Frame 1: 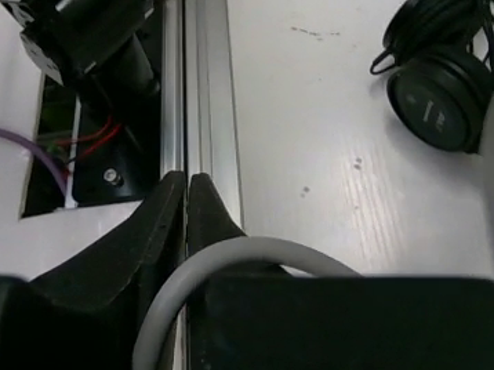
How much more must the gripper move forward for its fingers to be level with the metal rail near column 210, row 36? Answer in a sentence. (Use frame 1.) The gripper's remaining advance to be level with the metal rail near column 210, row 36 is 27.6 cm.
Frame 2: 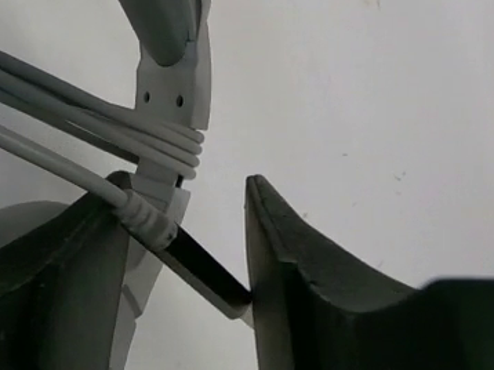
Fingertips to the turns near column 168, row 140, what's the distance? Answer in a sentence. Distance from the fingertips to the turns near column 168, row 140: 2.4 cm.
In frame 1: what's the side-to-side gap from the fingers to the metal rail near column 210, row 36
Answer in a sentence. The TCP must translate sideways to align with the metal rail near column 210, row 36, by 0.6 cm right.
